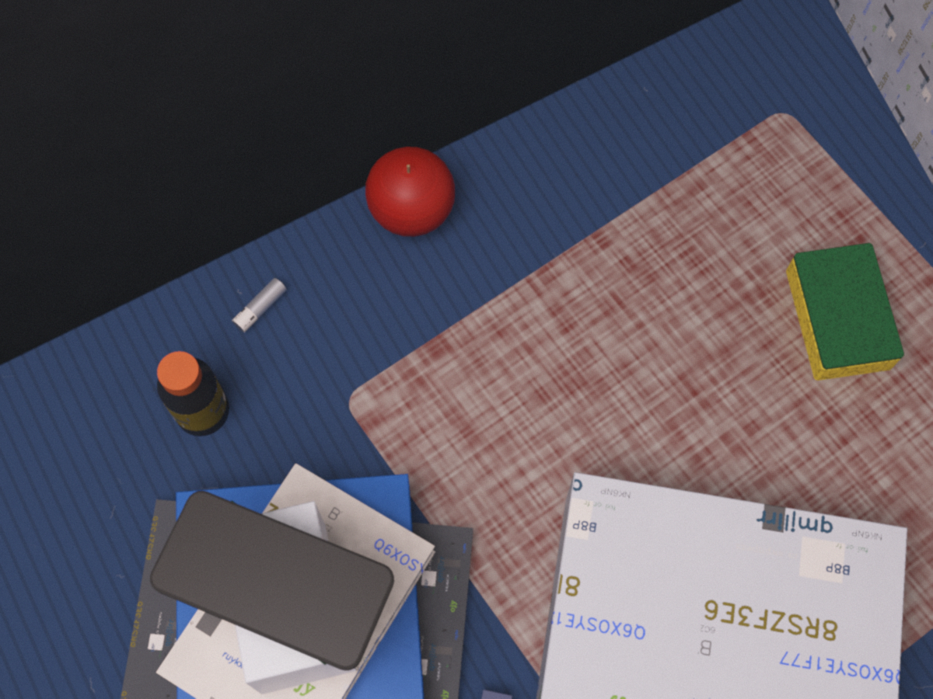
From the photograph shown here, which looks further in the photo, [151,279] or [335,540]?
[151,279]

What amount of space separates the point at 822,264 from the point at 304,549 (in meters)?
0.50

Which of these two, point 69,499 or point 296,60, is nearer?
point 69,499

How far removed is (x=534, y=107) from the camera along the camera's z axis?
3.722 ft

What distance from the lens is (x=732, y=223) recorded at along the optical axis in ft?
3.59

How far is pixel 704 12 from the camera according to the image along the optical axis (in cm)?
156.3

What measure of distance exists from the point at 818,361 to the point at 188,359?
0.49 meters

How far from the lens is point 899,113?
112.2cm

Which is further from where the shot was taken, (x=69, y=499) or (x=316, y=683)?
(x=69, y=499)

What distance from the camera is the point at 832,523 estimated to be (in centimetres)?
92.0

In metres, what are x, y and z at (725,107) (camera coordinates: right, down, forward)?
(0.227, -0.213, 1.135)

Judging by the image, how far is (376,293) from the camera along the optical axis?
3.515ft

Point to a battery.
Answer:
(259,304)

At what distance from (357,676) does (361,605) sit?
0.15 m

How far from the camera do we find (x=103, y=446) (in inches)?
40.32

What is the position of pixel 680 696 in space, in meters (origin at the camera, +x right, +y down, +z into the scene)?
(0.145, 0.236, 0.877)

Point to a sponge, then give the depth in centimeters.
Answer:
(843, 311), 103.1 centimeters

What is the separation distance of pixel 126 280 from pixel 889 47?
80.9 centimetres

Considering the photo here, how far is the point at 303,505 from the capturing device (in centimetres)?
86.7
